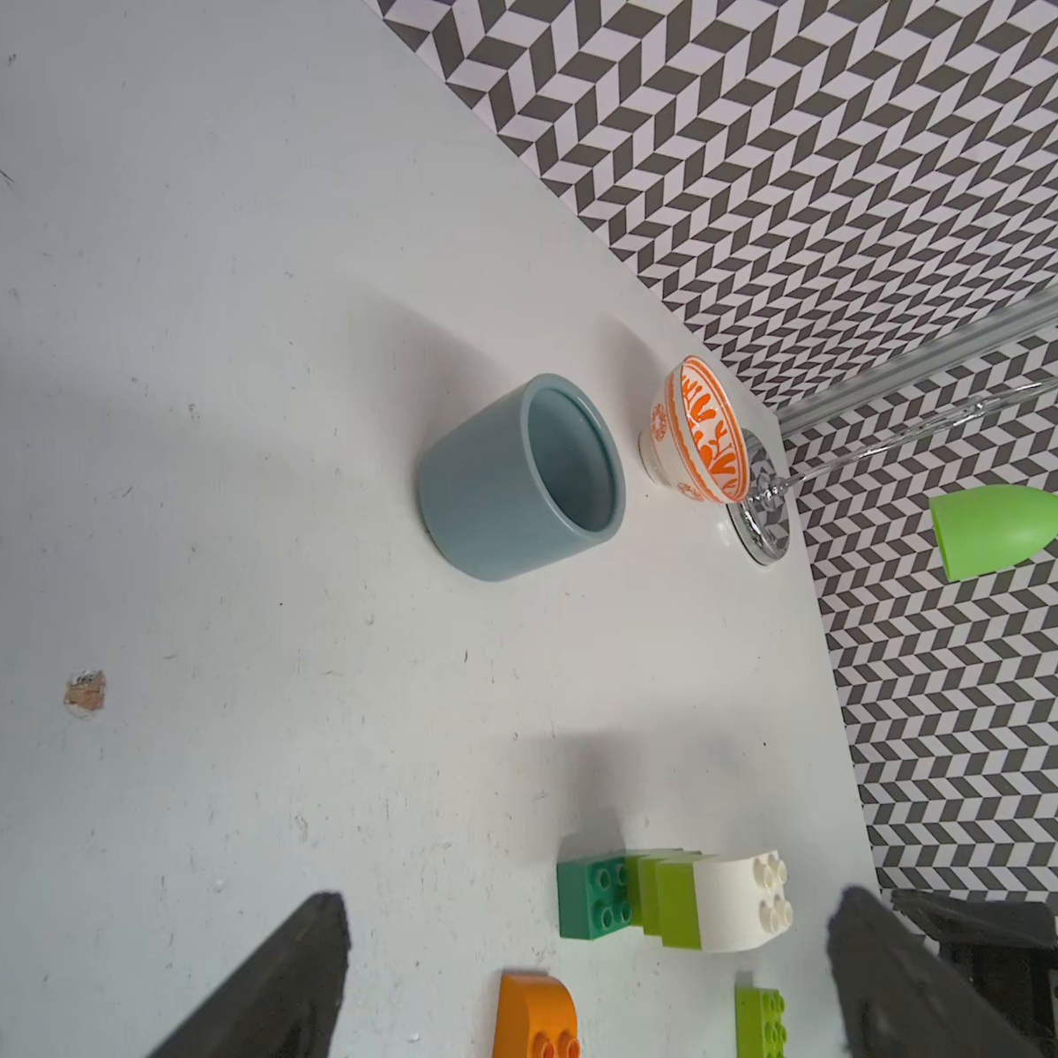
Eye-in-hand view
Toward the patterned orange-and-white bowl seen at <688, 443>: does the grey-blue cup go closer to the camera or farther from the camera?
Farther
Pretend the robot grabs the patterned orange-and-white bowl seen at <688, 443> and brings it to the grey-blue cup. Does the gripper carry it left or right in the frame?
Left
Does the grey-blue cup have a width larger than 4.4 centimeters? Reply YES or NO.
YES
